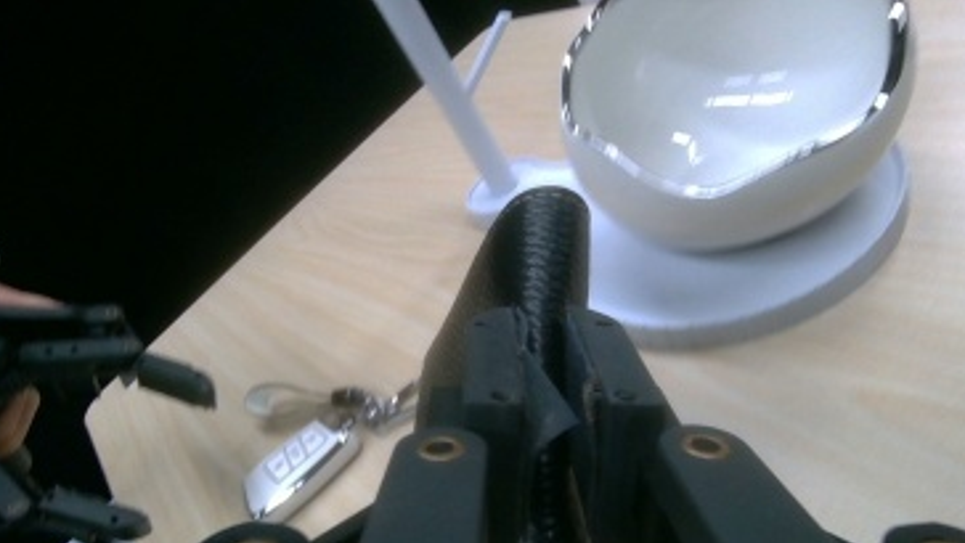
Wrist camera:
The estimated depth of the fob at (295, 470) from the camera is 29.6 centimetres.
